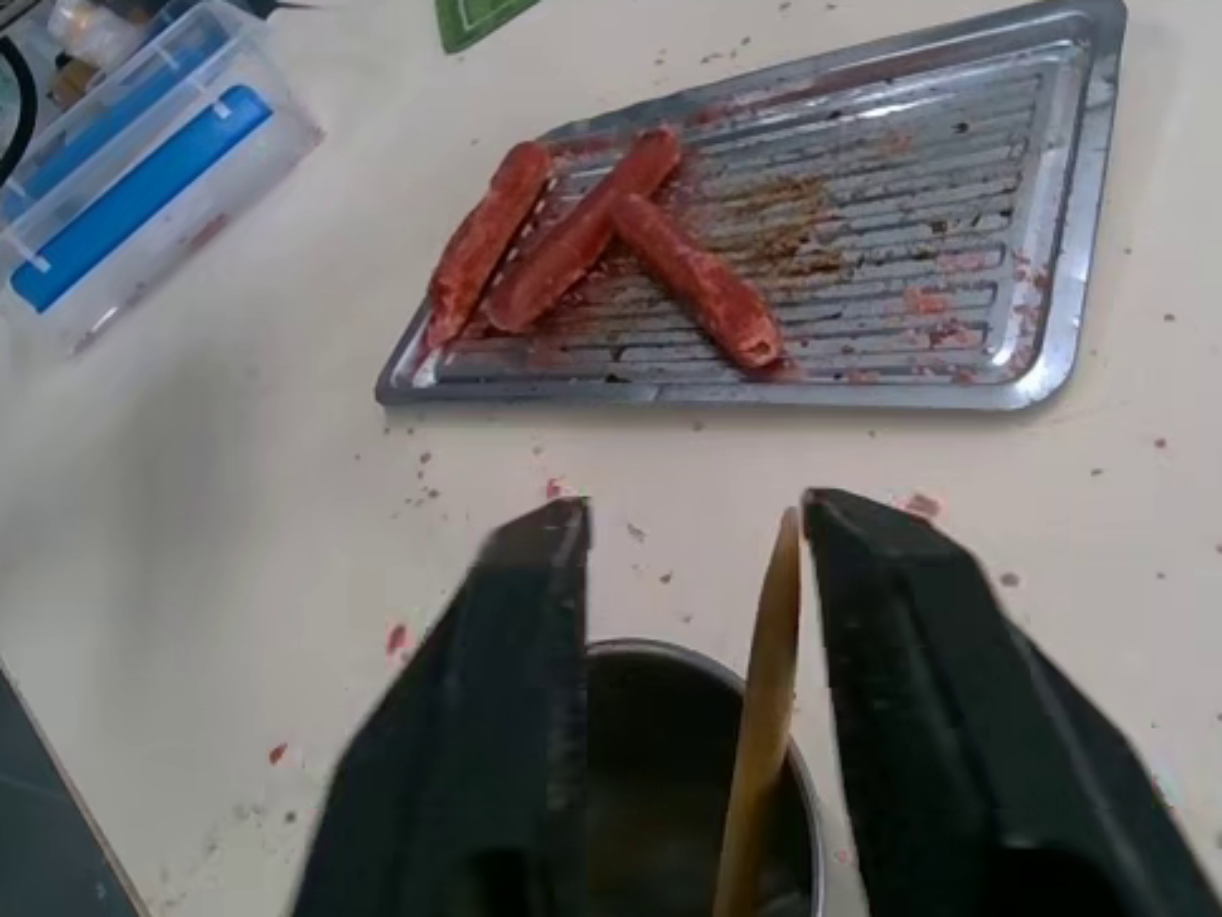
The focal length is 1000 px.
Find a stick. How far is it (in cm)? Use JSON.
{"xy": [754, 792], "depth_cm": 12.2}
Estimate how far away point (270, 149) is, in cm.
53.0
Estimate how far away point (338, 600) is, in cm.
30.2
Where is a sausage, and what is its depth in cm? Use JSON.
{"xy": [570, 245], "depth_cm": 32.8}
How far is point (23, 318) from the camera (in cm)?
51.1
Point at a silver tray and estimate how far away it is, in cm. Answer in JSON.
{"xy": [905, 187], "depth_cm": 28.5}
